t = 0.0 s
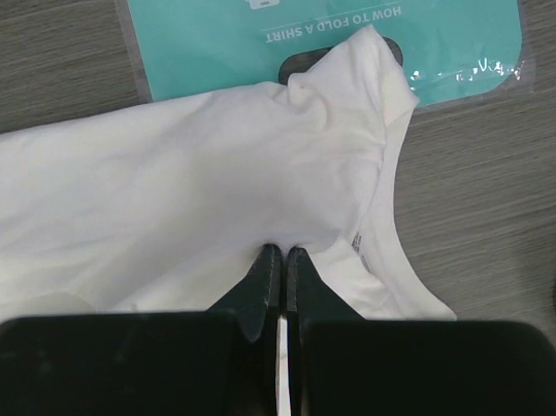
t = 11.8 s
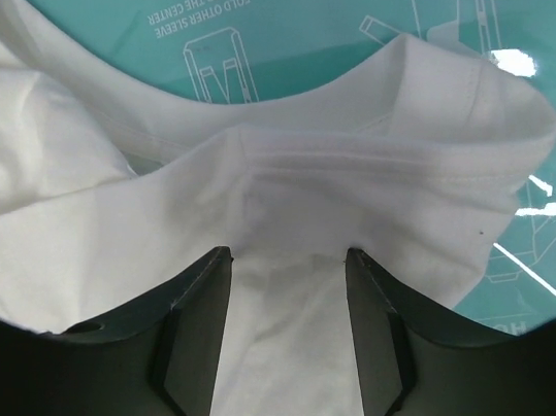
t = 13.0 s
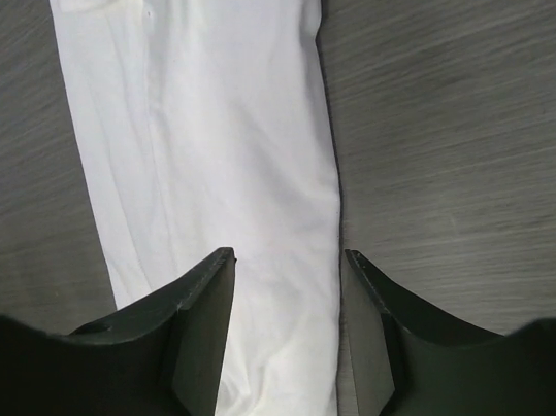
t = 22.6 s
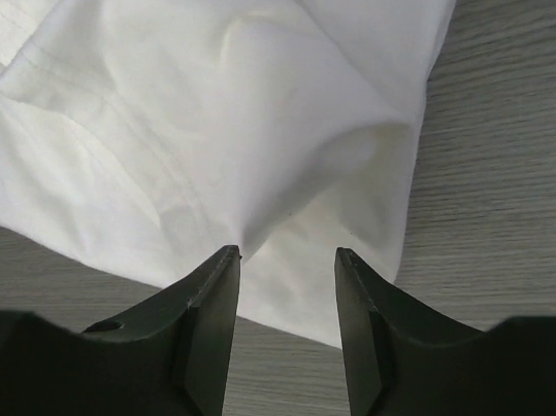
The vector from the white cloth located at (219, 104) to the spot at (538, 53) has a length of 11.4cm.
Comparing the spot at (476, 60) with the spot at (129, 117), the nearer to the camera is the spot at (476, 60).
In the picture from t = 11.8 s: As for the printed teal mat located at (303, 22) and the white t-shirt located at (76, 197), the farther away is the white t-shirt.
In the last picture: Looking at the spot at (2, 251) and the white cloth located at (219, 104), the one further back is the spot at (2, 251).
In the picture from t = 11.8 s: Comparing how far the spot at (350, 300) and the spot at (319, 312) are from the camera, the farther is the spot at (319, 312).
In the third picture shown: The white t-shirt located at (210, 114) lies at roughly 26.1cm from the camera.
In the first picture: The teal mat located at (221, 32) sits 26.1cm from the camera.
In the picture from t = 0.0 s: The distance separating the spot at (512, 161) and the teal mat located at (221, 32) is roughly 21.9cm.
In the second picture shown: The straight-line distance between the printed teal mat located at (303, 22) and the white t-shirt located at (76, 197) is 10.9cm.
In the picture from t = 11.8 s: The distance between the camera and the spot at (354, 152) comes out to 12.5cm.
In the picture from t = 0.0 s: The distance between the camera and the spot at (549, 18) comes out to 26.5cm.
